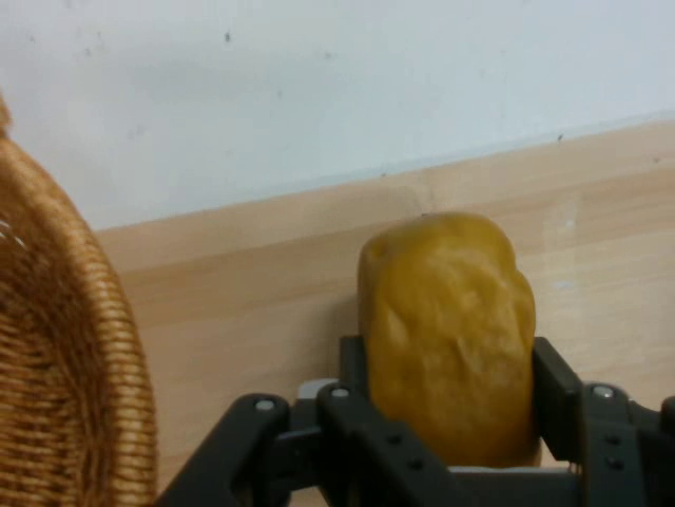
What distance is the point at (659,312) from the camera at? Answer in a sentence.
From the look of it, the point at (659,312) is 24.7 cm from the camera.
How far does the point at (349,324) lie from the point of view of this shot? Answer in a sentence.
The distance from the camera to the point at (349,324) is 24.7 cm.
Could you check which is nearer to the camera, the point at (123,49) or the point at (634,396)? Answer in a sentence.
Between the point at (123,49) and the point at (634,396), the one more in the foreground is the point at (634,396).
